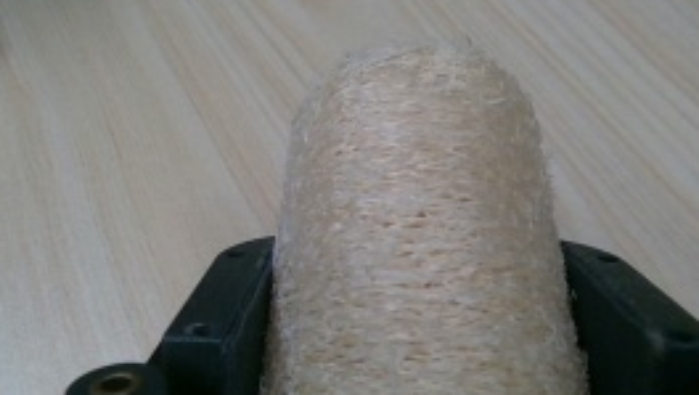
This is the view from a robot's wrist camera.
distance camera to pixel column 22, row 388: 5.2 inches
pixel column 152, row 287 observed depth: 5.7 inches
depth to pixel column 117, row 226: 6.1 inches
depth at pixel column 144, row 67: 7.3 inches
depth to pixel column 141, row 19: 7.7 inches
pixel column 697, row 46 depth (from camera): 7.1 inches
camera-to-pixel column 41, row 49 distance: 7.5 inches
